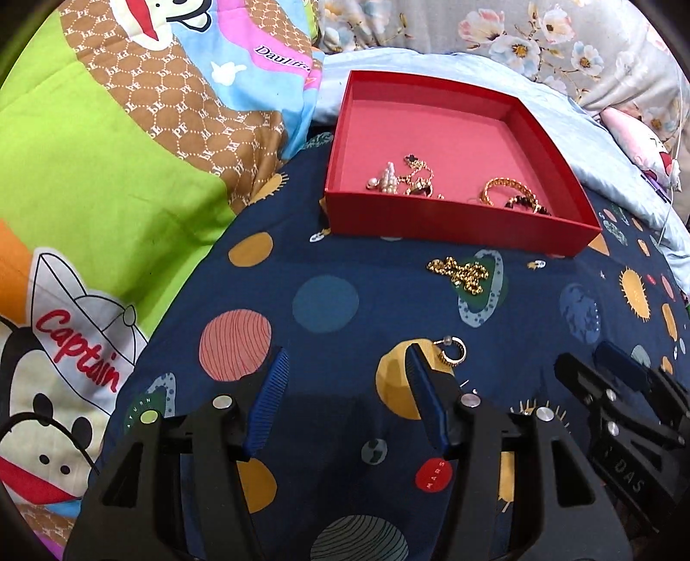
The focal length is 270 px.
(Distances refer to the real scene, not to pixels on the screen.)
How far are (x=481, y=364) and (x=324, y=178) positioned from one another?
21.5 centimetres

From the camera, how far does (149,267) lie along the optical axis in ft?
0.49

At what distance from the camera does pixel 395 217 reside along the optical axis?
0.18 m

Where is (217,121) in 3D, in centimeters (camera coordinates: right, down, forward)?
(-14.3, -17.9, 23.4)

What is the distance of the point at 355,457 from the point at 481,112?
0.41 m

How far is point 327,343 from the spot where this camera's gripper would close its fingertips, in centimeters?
1.9

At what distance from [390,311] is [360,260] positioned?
1.73 inches

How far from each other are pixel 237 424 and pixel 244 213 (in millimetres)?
198

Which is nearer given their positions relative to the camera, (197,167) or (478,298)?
(478,298)

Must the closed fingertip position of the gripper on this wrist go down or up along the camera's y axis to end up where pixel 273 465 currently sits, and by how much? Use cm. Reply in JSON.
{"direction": "down", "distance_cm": 5.7}

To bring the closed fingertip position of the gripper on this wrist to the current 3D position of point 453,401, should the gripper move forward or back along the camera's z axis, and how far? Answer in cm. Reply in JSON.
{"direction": "back", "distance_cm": 5.5}

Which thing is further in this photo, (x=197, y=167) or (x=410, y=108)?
(x=410, y=108)

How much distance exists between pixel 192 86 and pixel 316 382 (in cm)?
31.3

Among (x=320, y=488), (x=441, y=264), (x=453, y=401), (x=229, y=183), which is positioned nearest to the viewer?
(x=453, y=401)

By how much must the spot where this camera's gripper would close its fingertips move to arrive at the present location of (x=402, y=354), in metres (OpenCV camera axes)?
(0.032, 0.007, 0.012)

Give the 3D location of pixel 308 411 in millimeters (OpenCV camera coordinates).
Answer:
(-19, 67, 123)

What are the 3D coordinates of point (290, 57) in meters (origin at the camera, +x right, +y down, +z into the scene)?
(-0.099, -0.404, 0.349)

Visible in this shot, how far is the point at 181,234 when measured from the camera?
0.17 m

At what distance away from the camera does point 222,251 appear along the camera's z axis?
19.2cm

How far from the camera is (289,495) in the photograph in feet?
0.31

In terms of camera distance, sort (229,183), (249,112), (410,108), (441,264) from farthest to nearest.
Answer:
(410,108) → (249,112) → (229,183) → (441,264)

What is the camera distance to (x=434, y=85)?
265mm

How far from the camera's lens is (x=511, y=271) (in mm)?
175

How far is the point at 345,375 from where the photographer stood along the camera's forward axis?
0.14 meters

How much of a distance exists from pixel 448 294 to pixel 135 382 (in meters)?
0.22

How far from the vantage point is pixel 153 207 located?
145mm

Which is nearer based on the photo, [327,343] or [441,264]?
[327,343]
